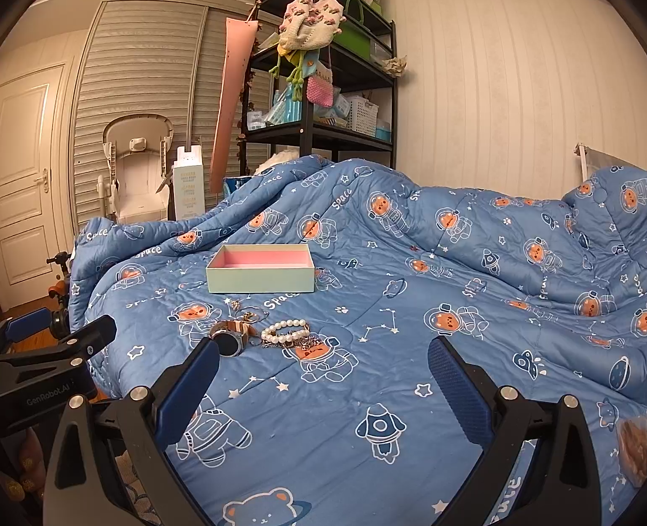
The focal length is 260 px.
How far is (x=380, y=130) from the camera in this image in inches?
54.28

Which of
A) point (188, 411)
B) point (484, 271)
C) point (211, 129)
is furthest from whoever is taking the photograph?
point (211, 129)

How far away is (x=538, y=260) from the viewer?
472 millimetres

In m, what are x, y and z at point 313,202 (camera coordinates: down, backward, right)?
(-0.157, -0.665, -0.026)

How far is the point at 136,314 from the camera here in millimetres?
338

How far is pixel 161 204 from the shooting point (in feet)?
4.28

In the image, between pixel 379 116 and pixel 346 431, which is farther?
pixel 379 116

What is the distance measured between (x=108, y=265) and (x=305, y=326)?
49.7 cm

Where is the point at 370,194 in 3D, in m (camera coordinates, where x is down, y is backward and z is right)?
(-0.184, -0.669, 0.124)

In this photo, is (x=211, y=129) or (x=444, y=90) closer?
(x=444, y=90)

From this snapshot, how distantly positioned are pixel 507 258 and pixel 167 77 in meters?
2.08

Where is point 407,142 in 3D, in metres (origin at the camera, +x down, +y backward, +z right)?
(-0.744, -1.424, 0.524)

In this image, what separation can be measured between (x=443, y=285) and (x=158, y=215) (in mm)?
1478

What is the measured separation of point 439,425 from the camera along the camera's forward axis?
0.20m

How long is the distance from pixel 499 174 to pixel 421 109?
0.61 metres

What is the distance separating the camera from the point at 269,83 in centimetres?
181.5

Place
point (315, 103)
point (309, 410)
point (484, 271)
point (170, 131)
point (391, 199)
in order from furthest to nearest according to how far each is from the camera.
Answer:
point (170, 131)
point (315, 103)
point (391, 199)
point (484, 271)
point (309, 410)

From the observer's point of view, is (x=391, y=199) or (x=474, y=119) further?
(x=474, y=119)

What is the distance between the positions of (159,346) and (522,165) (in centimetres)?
157.9

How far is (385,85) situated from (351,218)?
4.084 feet

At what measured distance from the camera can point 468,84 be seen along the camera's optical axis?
103.9 cm

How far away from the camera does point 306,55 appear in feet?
2.49

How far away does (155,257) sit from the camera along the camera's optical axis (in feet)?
1.75
